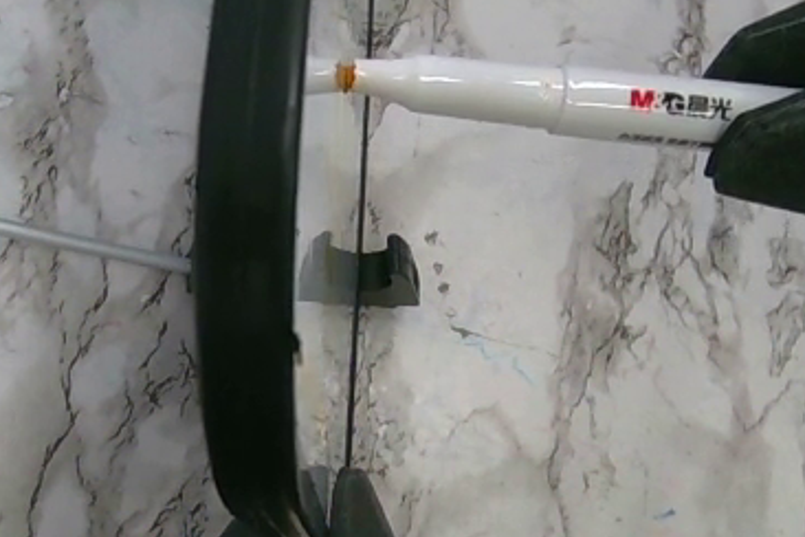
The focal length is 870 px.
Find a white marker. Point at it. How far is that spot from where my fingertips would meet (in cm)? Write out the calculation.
Where the fingertips would meet: pixel (317, 490), depth ≈ 14.9 cm
White marker: pixel (586, 104), depth ≈ 12.0 cm
Ahead = object depth - fingertip depth = 12.0 - 14.9 = -2.9 cm
Right of the fingertips ≈ 3.9 cm
Down from the fingertips ≈ -5.7 cm
Distance = √(ahead² + right² + down²) = √((-2.9)² + 3.9² + (-5.7)²) = 7.5 cm
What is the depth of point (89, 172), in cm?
26.1
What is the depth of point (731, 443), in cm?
33.8
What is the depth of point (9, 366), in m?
0.238
